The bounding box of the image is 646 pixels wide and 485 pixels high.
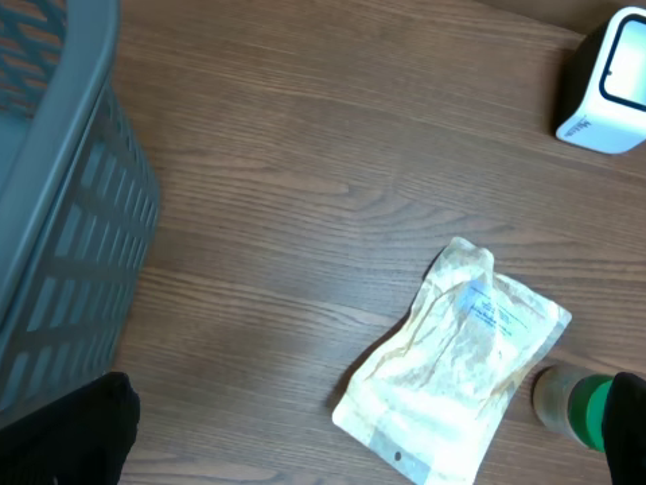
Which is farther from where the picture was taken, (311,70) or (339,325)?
(311,70)

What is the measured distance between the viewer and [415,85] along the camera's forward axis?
0.48 meters

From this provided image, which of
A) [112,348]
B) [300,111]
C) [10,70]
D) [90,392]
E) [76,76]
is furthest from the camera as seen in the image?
[300,111]

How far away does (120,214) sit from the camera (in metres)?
0.31

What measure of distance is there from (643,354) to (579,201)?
0.602 ft

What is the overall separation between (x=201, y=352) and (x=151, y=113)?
0.794 ft

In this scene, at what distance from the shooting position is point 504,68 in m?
0.49

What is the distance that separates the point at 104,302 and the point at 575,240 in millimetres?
464

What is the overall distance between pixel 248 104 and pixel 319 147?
86mm

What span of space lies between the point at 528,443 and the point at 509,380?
8.5 centimetres

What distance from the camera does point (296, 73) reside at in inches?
18.47

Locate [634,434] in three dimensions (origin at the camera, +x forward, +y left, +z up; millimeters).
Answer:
(70, -53, -32)

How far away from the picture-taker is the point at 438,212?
460mm

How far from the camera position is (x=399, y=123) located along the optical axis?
47.0 centimetres

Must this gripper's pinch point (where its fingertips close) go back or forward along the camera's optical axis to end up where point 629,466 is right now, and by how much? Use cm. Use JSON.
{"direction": "back", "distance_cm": 2.2}

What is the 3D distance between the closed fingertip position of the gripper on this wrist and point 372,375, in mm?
327

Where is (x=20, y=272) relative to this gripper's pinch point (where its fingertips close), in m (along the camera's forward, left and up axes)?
(0.077, 0.119, 0.023)

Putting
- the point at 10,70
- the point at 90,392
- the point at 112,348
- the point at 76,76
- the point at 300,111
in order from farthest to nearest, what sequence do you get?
the point at 300,111 → the point at 112,348 → the point at 10,70 → the point at 76,76 → the point at 90,392

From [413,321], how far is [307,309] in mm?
106

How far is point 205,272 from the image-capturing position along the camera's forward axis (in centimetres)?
43.2

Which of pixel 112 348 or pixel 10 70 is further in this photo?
pixel 112 348

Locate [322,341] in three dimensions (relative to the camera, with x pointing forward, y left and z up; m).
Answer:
(0.432, 0.000, -0.097)

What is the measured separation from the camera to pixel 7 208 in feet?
0.55

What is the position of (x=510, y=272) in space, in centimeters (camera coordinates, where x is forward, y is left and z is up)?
(45.7, -20.2, -3.3)

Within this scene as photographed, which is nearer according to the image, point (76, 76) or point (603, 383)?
point (76, 76)

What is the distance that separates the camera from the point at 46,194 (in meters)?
0.17

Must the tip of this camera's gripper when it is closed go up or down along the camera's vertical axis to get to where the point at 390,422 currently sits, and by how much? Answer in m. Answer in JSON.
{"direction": "down", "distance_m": 0.134}
